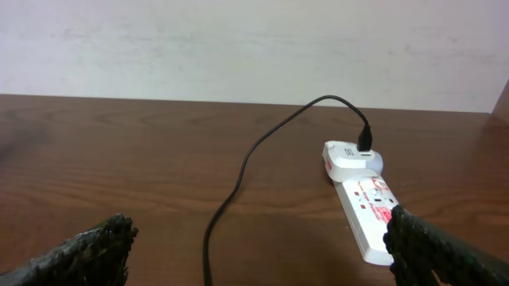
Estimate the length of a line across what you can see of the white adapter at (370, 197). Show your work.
True size: about 6.4 cm
Opposite edges: (343, 209), (389, 190)
Size in pixels = sqrt((389 - 343)^2 + (209 - 190)^2) = 50 px
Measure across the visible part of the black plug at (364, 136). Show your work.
True size: about 3.4 cm
Opposite edges: (364, 126), (364, 151)
Size in pixels = 151 - 126 = 25 px
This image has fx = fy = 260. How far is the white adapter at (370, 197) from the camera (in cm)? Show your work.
Depth = focal length * true size / size in pixels = 260 * 6.4 / 50 = 33.3 cm
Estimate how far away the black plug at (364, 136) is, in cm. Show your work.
Depth = focal length * true size / size in pixels = 260 * 3.4 / 25 = 35.4 cm
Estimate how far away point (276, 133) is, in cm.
49.6
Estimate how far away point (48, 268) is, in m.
0.06
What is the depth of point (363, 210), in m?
0.30
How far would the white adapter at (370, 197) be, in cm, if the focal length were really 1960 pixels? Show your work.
Depth = focal length * true size / size in pixels = 1960 * 6.4 / 50 = 250.9 cm
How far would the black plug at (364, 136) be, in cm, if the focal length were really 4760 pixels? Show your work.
Depth = focal length * true size / size in pixels = 4760 * 3.4 / 25 = 647.4 cm
